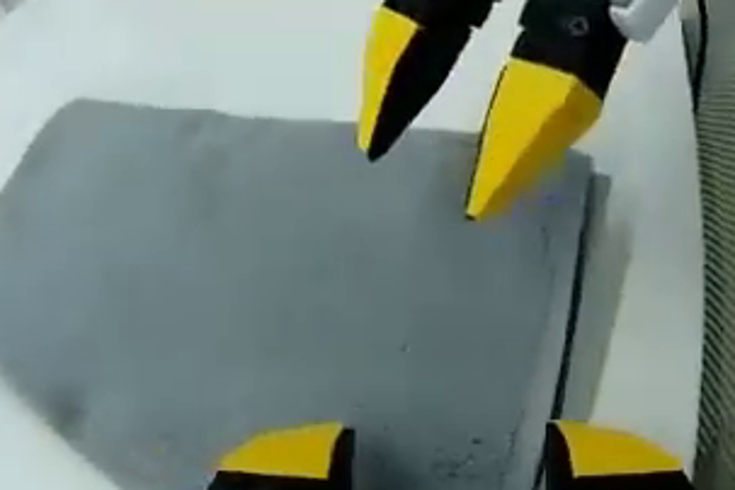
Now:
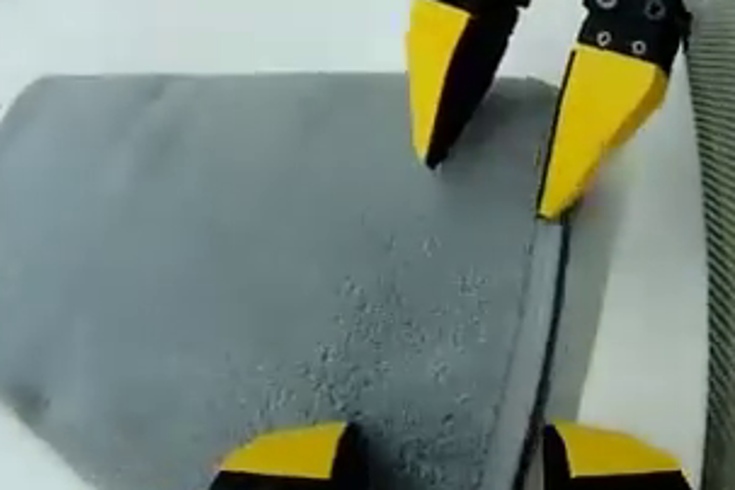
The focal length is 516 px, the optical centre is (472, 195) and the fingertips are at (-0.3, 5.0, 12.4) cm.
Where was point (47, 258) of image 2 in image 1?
[78, 274]
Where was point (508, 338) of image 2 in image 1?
[526, 373]
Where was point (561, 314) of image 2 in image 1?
[574, 339]
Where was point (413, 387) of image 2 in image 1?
[434, 404]
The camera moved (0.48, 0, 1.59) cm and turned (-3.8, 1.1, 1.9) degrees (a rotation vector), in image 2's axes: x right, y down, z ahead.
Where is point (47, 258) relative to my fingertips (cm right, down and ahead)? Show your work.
Match in image 1: (78, 274)
Lens distortion: too large to triangulate
Estimated depth ~ 18.5 cm
Right of the camera ~ -20.6 cm
Down from the camera ~ 3.0 cm
From the fingertips = (right, down, depth) - fingertips = (-20.6, 3.0, 18.5) - (-0.3, 5.0, 12.4) = (-20.3, -2.0, 6.1) cm
Would the fingertips close on that exact spot? no
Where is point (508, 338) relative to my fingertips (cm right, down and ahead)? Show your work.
Match in image 1: (526, 373)
Lens distortion: too large to triangulate
Estimated depth ~ 14.1 cm
Right of the camera = (x - centre x) * depth / focal length = (508 - 472) * 14.1 / 516 = 1.0 cm
Down from the camera = (y - centre y) * depth / focal length = (338 - 195) * 14.1 / 516 = 3.9 cm
From the fingertips = (right, down, depth) - fingertips = (1.0, 3.9, 14.1) - (-0.3, 5.0, 12.4) = (1.3, -1.1, 1.7) cm
Would the fingertips close on that exact spot? no
